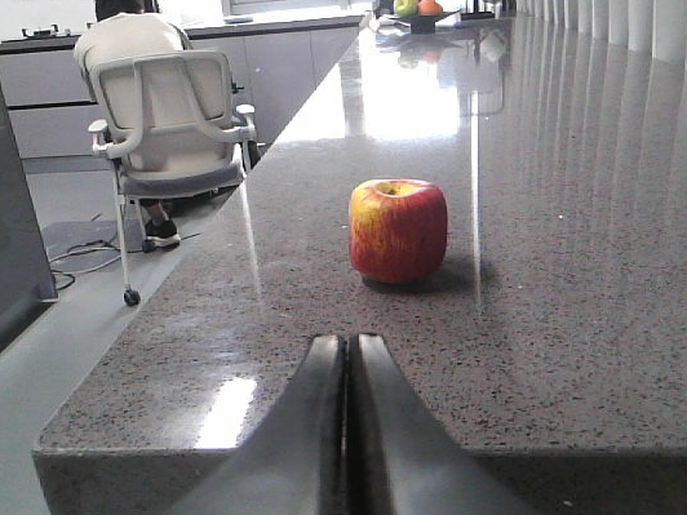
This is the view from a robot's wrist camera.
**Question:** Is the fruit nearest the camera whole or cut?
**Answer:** Whole

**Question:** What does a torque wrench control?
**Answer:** How tightly a fastener is turned

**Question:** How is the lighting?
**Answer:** Bright, with glare on the shiny surface

**Question:** Compute the depth of the apple at pixel x=397, y=232 in camera coordinates. Measure in metres.
**Answer:** The distance between the lens and the apple at pixel x=397, y=232 is 0.40 m.

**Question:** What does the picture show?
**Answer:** A red and yellow apple sits on a speckled, polished countertop in front of a dark gripper, with a pale chair and other items in the background.

**Question:** Give me the range from the camera to the spot at pixel x=91, y=283. Measure in metres.
**Answer:** The depth of the spot at pixel x=91, y=283 is 2.62 m.

**Question:** Any idea how far the apple at pixel x=397, y=232 is from the point at pixel x=420, y=12, in metres?
**Answer:** From the apple at pixel x=397, y=232 to the point at pixel x=420, y=12 it is 1.98 m.

